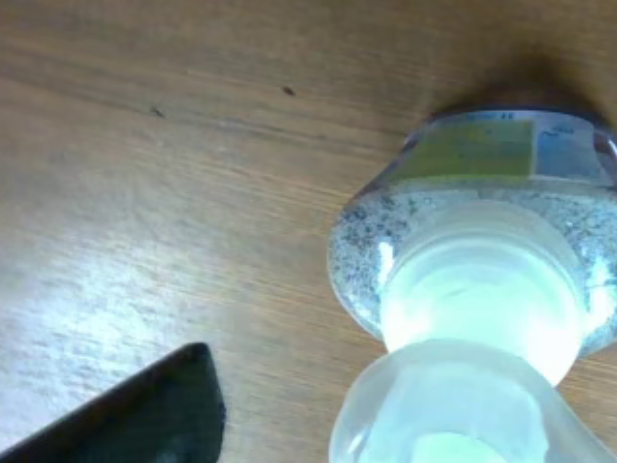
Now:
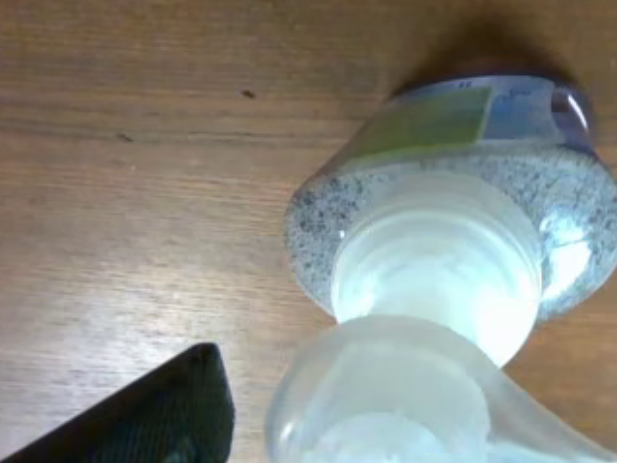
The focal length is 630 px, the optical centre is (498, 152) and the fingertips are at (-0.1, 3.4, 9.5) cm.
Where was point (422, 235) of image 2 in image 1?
[481, 262]
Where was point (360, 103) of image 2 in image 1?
[397, 118]
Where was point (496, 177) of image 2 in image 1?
[549, 212]
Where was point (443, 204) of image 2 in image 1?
[502, 234]
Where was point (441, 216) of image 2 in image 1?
[500, 245]
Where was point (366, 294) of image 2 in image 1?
[422, 315]
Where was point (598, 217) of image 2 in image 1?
out of view
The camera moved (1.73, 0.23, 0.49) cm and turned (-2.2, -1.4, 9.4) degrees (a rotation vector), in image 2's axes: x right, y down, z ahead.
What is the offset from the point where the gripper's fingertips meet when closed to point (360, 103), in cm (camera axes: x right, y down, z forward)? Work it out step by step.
Match in image 1: (397, 118)
Lens distortion: small
With the camera's turn undone = (397, 118) rotated by (2.2, 1.4, -9.4) degrees = (406, 110)
Disparity in x = 406 - 360 = 46 px
Pixels from centre = 406 - 498 = -92 px
Depth = (focal length * move right - pixels from centre * move ahead) / disparity = (630 * 1.73 - (-92) * 0.49) / 46 = (1089.9 - (-45.08)) / 46 = 1134.98 / 46 = 24.7 cm
Right of the camera = (x - centre x) * depth / focal length = (360 - 498) * 24.7 / 630 = -5.4 cm
Down from the camera = (y - centre y) * depth / focal length = (103 - 152) * 24.7 / 630 = -1.9 cm
From the fingertips = (right, down, depth) - fingertips = (-5.4, -1.9, 24.7) - (-0.1, 3.4, 9.5) = (-5.3, -5.3, 15.2) cm
Between the fingers? no
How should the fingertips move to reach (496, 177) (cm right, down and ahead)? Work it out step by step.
Match in image 1: (549, 212)
Lens distortion: small
With the camera's turn undone = (549, 212) rotated by (2.2, 1.4, -9.4) degrees = (571, 178)
Disparity in x = 571 - 496 = 75 px
Pixels from centre = 571 - 498 = 73 px
Depth = (focal length * move right - pixels from centre * move ahead) / disparity = (630 * 1.73 - 73 * 0.49) / 75 = (1089.9 - 35.77) / 75 = 1054.13 / 75 = 14.1 cm
Right of the camera = (x - centre x) * depth / focal length = (496 - 498) * 14.1 / 630 = 0.0 cm
Down from the camera = (y - centre y) * depth / focal length = (177 - 152) * 14.1 / 630 = 0.6 cm
From the fingertips = (right, down, depth) - fingertips = (0.0, 0.6, 14.1) - (-0.1, 3.4, 9.5) = (0.1, -2.8, 4.6) cm
Between the fingers? no
